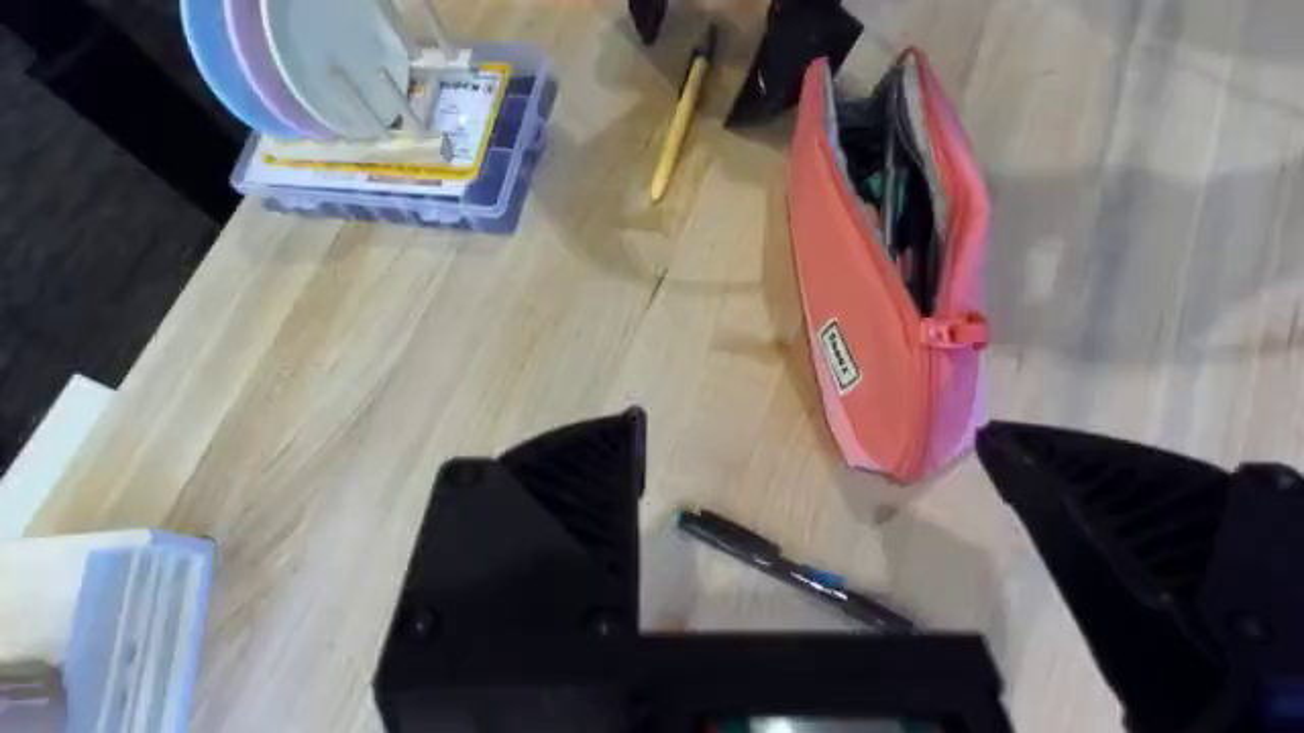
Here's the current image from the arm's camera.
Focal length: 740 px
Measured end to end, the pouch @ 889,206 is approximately 9.0 inches.
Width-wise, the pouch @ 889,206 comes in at 3.9 inches.
